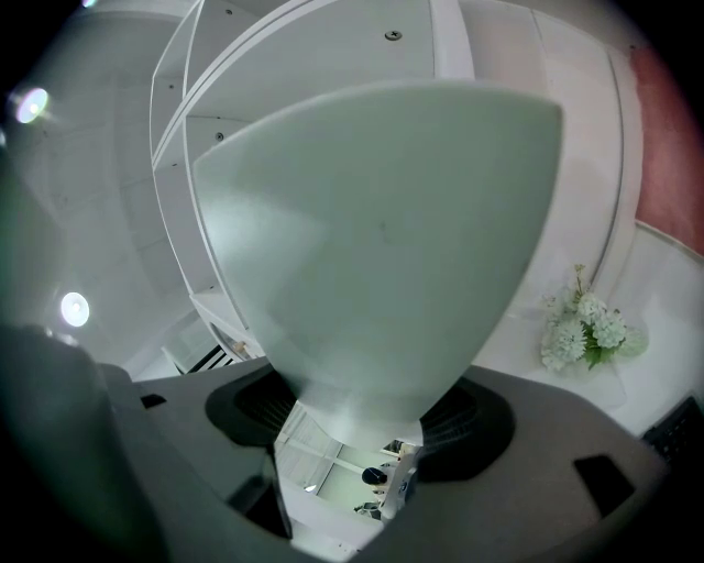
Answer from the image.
**Question:** Taking depth into account, what's the distance between the spot at pixel x=215, y=350 and the spot at pixel x=297, y=424?
**Answer:** Approximately 168.7 cm.

**Question:** Need the farther of the spot at pixel x=215, y=350 and the spot at pixel x=233, y=377 from the camera.
**Answer:** The spot at pixel x=215, y=350 is deeper.

**Question:** Let me know the depth of the spot at pixel x=201, y=278.
**Answer:** Approximately 42.1 cm.

**Question:** With the spot at pixel x=255, y=370 as zero, what's the depth of the spot at pixel x=497, y=333?
**Answer:** Roughly 19.2 cm.

**Question:** Is it the case that the spot at pixel x=297, y=424 lies farther from the camera than the spot at pixel x=300, y=392? Return a boolean.
**Answer:** true

**Question:** Give me the direct distance from the spot at pixel x=255, y=370 to the spot at pixel x=300, y=392.
**Answer:** Estimated: 2.3 cm.

**Question:** How far from the spot at pixel x=201, y=278 is the spot at pixel x=497, y=333?
**Answer:** That's roughly 78.2 cm.

